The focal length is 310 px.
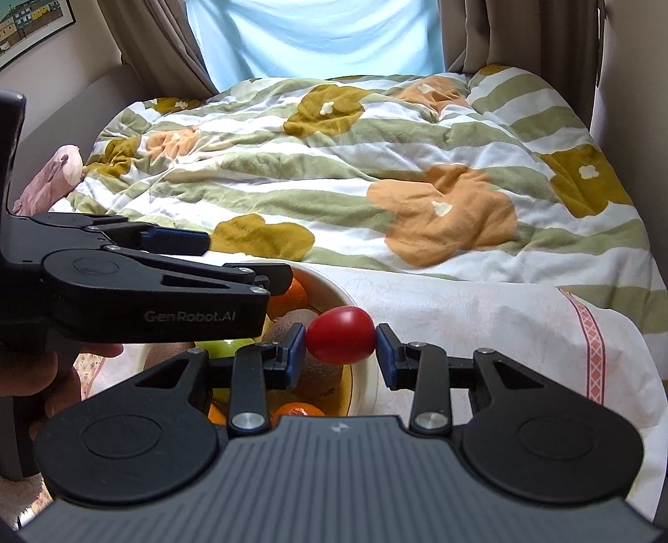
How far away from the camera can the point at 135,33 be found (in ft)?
3.233

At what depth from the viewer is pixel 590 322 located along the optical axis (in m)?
0.191

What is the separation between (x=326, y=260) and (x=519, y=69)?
80.8 centimetres

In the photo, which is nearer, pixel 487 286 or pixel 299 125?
pixel 487 286

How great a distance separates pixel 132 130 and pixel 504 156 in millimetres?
1356

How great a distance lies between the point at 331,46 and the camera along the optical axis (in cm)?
113.8

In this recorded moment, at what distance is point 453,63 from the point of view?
3.013 feet

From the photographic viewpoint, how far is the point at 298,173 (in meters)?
0.698

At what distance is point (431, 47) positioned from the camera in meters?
1.033

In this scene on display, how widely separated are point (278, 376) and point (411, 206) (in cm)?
49.4

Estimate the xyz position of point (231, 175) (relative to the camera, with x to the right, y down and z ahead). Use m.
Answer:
(-0.273, -0.211, 0.755)

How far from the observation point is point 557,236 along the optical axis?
44.3 centimetres

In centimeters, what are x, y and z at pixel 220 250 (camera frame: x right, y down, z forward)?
(-23.8, -1.3, 60.3)

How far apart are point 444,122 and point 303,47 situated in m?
0.889

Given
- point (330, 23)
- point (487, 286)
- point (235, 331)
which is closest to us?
point (235, 331)

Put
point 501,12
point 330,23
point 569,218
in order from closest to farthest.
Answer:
point 569,218 → point 501,12 → point 330,23

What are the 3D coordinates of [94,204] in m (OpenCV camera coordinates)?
(-0.816, -0.177, 0.797)

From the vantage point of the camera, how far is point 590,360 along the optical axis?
0.553 feet

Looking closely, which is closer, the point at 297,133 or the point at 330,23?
the point at 297,133

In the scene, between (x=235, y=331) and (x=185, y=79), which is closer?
(x=235, y=331)

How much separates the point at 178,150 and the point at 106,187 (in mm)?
298

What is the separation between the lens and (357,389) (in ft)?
0.617

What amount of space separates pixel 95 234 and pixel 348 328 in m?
0.138
